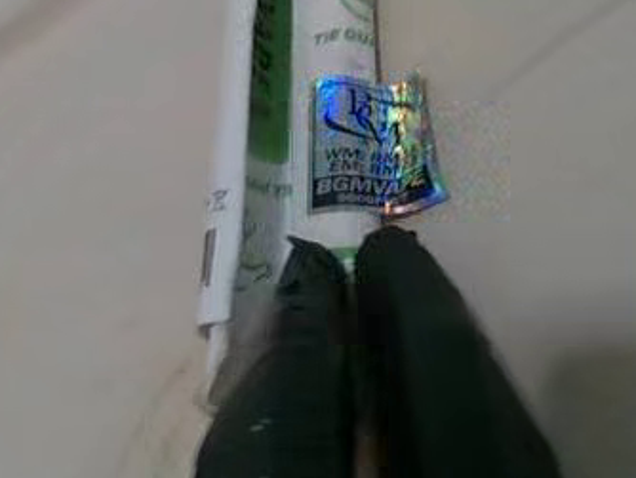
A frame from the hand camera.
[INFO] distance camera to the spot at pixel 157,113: 14 cm
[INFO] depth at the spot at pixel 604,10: 10 cm
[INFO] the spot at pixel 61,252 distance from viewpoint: 14 cm
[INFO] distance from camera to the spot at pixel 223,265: 11 cm
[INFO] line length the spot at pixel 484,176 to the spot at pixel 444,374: 3 cm
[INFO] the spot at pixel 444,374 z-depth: 8 cm
